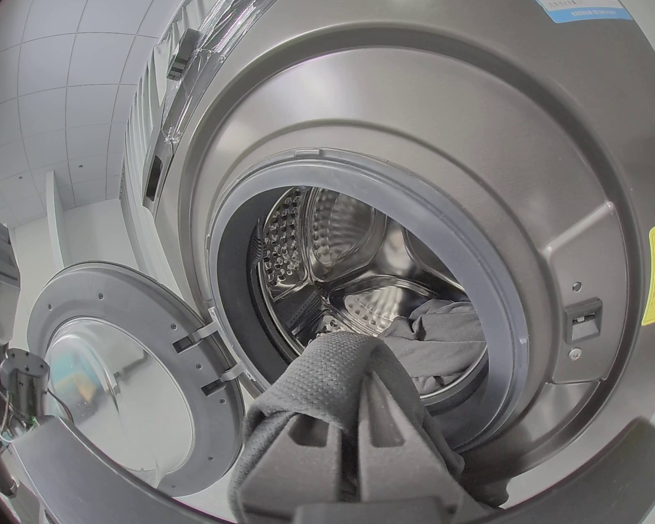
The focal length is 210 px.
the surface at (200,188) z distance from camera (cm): 21
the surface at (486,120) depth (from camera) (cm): 6
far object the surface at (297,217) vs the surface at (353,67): surface at (297,217)
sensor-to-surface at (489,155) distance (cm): 7
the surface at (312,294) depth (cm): 50
